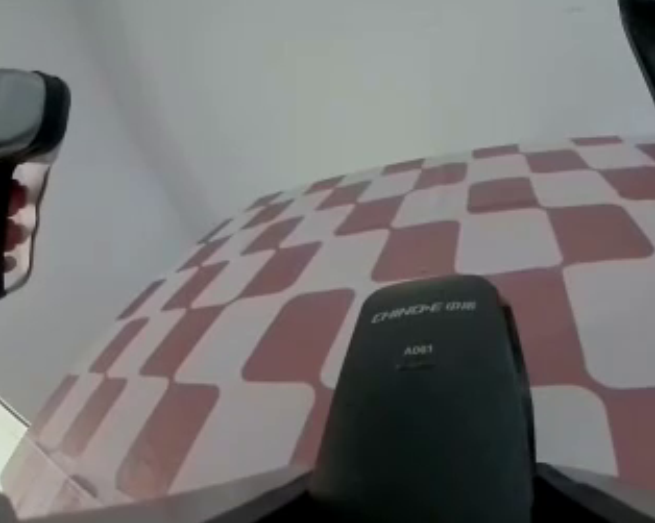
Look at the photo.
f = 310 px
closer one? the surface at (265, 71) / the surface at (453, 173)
The surface at (453, 173).
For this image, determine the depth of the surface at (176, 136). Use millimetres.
1293 millimeters.
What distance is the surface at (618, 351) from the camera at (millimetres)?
96 millimeters.
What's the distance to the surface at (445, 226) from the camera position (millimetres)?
257 millimeters.
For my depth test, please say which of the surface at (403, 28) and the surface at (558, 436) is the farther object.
The surface at (403, 28).
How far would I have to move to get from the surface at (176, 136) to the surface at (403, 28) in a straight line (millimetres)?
947 millimeters.
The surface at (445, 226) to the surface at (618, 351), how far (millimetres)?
178 millimeters.
